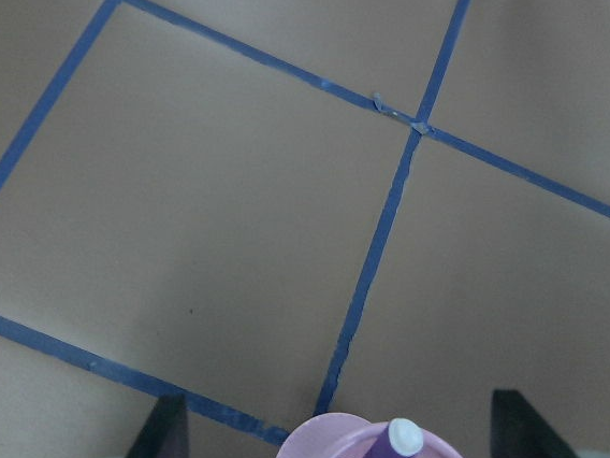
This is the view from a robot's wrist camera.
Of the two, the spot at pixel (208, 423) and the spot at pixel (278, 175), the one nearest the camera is the spot at pixel (208, 423).
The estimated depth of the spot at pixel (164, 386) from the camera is 30 cm.
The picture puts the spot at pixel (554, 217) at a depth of 38 cm.
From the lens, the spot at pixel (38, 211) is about 31 cm away.
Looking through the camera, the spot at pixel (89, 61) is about 35 cm away.
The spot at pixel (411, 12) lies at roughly 41 cm from the camera.
